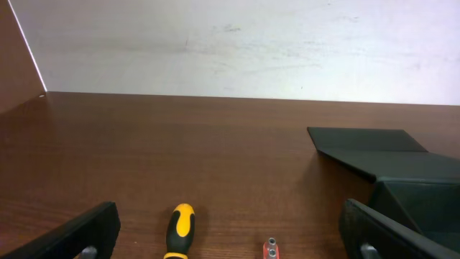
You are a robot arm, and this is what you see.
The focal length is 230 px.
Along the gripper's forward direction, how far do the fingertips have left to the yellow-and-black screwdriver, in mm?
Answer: The yellow-and-black screwdriver: 107mm.
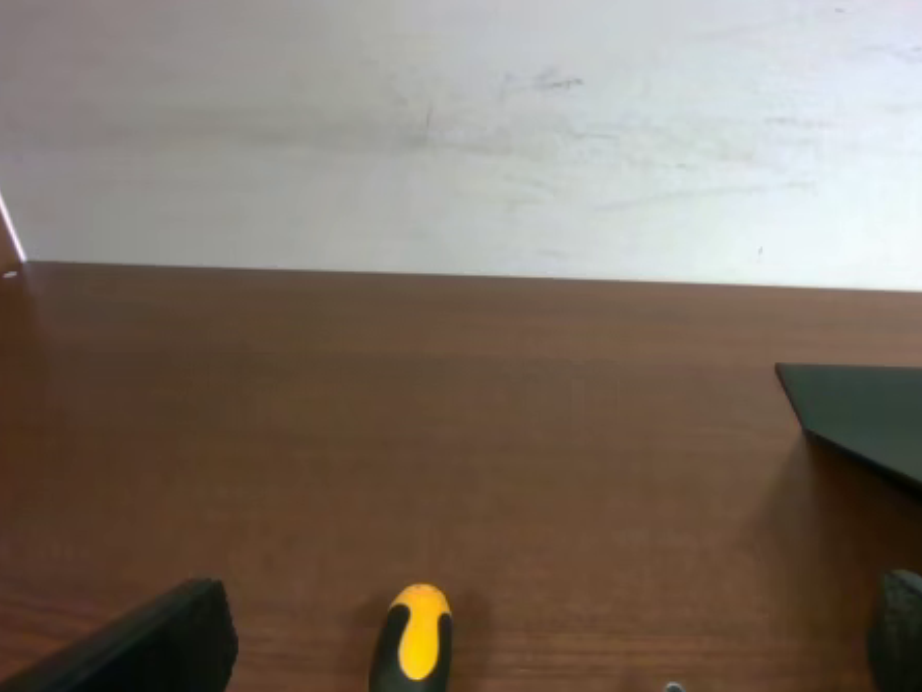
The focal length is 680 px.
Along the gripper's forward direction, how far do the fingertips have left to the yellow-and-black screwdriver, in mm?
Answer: The yellow-and-black screwdriver: 107mm.
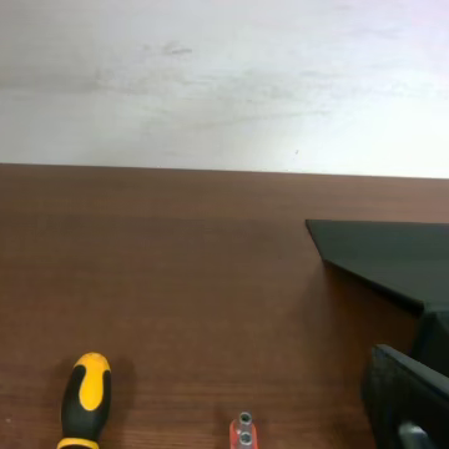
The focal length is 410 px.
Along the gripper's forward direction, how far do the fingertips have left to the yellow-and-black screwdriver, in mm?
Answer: The yellow-and-black screwdriver: 107mm.
